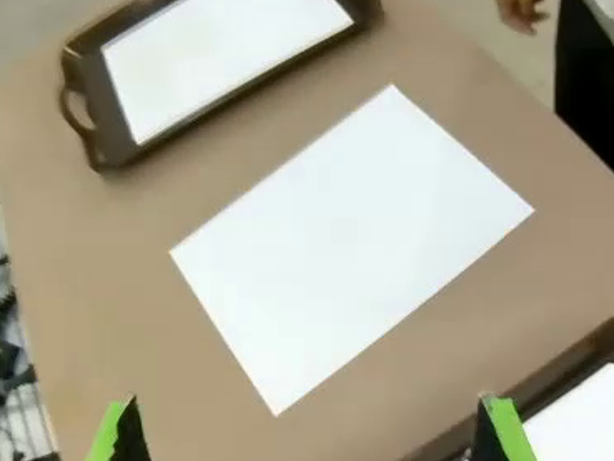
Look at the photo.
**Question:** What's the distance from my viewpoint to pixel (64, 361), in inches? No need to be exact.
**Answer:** Pixel (64, 361) lies at roughly 23 inches from the camera.

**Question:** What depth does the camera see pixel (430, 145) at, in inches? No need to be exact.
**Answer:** Pixel (430, 145) appears at a camera distance of 23 inches.

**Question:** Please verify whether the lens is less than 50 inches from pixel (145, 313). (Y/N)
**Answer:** Y.

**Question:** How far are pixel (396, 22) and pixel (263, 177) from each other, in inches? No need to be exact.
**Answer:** The Euclidean distance from pixel (396, 22) to pixel (263, 177) measures 10 inches.

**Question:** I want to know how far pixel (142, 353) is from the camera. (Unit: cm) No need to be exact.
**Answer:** In this image, the depth of pixel (142, 353) is roughly 56 centimeters.

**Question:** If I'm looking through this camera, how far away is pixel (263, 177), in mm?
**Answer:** Seen from the camera, pixel (263, 177) lies at a depth of 619 millimeters.

